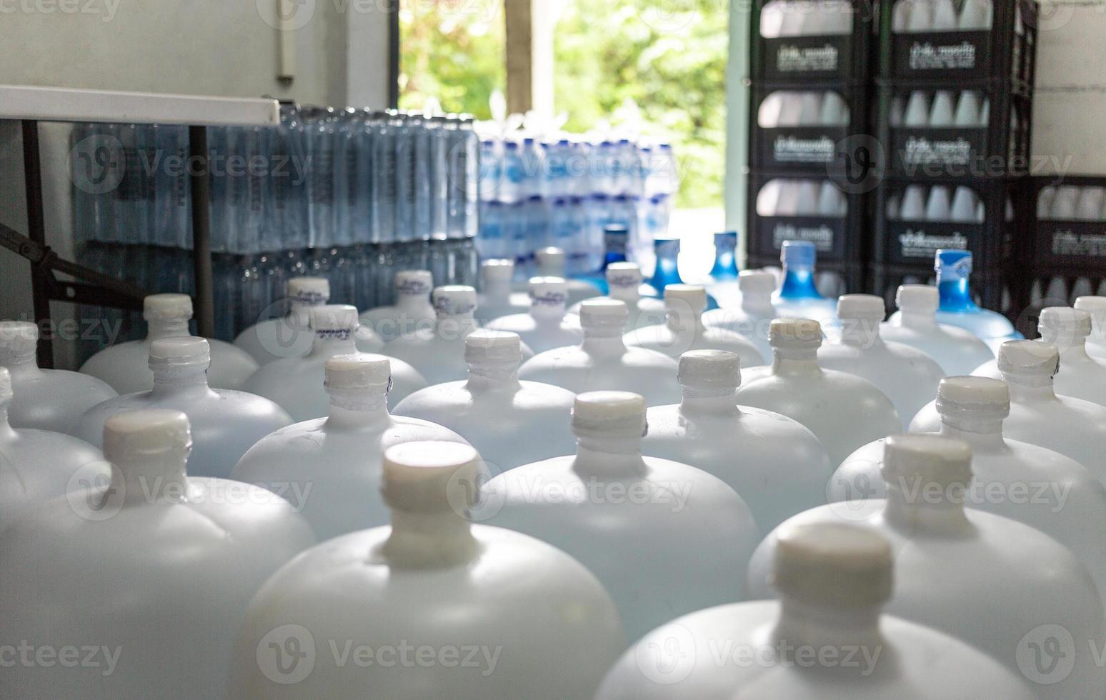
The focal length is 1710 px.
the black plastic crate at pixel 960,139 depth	13 feet
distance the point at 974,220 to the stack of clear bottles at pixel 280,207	6 feet
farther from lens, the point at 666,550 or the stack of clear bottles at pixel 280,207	the stack of clear bottles at pixel 280,207
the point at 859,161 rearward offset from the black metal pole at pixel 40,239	4 feet
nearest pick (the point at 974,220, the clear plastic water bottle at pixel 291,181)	the clear plastic water bottle at pixel 291,181
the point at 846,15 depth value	14 feet
